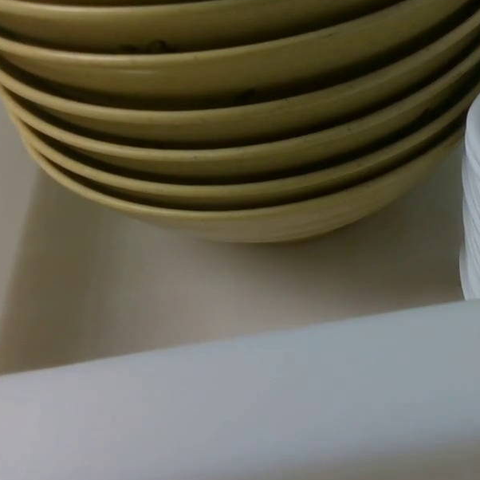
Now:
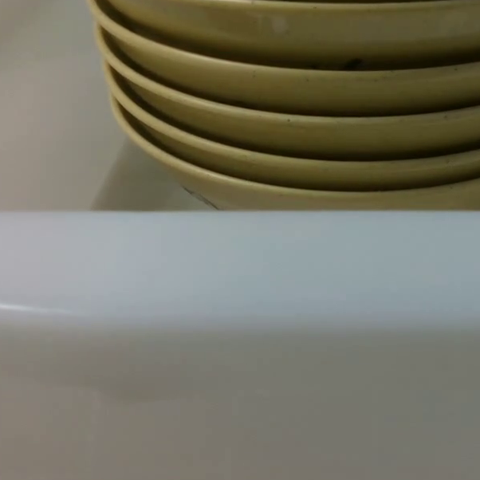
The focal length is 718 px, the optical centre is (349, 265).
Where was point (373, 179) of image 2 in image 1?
[290, 191]
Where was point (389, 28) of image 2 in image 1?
[274, 62]
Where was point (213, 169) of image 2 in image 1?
[133, 199]
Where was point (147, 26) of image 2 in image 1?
[35, 77]
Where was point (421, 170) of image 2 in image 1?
[334, 176]
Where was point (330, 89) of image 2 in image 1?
[229, 123]
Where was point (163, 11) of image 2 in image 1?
[46, 68]
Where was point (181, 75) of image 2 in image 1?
[79, 121]
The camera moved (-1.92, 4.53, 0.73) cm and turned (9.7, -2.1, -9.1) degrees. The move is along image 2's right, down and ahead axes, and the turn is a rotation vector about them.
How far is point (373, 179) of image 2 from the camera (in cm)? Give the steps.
Same point in image 1: (290, 191)
Lens distortion: small
Corrected for the turn = (290, 191) rotated by (-9.7, 2.1, 9.1) degrees = (319, 306)
Shift in y = 306 - 179 = 127 px
Pixels from centre = 306 - 265 = 41 px
Depth = (focal length * move down - pixels from centre * move ahead) / shift = (718 * 4.53 - 41 * 0.73) / 127 = (3252.54 - 29.93) / 127 = 3222.61 / 127 = 25.4 cm
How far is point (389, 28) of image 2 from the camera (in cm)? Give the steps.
Same point in image 1: (274, 62)
Lens distortion: small
Corrected for the turn = (274, 62) rotated by (-9.7, 2.1, 9.1) degrees = (325, 181)
Shift in y = 181 - 28 = 153 px
Pixels from centre = 181 - 265 = -84 px
Depth = (focal length * move down - pixels from centre * move ahead) / shift = (718 * 4.53 - (-84) * 0.73) / 153 = (3252.54 - (-61.32)) / 153 = 3313.86 / 153 = 21.7 cm
